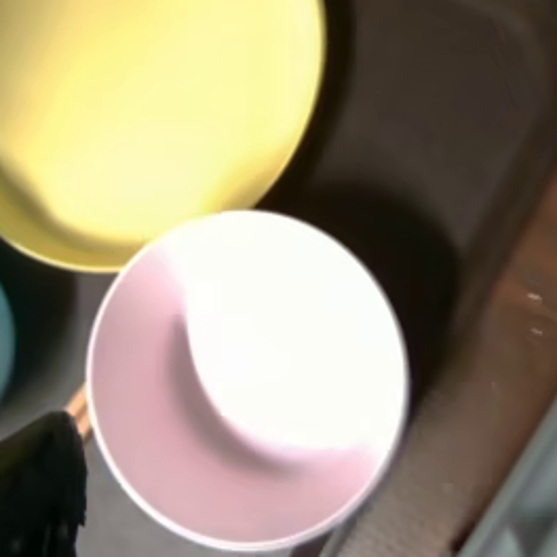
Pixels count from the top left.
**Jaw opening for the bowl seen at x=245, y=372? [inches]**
4.7

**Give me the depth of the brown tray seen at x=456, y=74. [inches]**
11.3

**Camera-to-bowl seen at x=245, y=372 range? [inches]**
11.4

